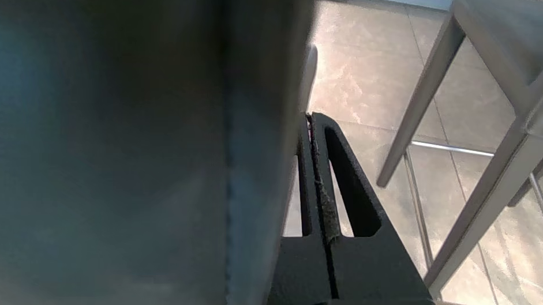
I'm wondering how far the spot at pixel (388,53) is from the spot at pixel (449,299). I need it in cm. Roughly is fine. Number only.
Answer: 120
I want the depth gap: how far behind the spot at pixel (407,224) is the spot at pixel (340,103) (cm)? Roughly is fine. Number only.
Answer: 39
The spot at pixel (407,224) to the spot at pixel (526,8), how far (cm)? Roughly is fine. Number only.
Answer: 60
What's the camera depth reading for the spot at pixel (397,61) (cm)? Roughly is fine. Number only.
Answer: 169
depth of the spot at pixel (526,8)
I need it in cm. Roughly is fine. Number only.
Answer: 66
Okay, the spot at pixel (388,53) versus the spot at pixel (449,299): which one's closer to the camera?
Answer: spot at pixel (449,299)
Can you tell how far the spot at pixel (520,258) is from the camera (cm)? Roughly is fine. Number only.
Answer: 97
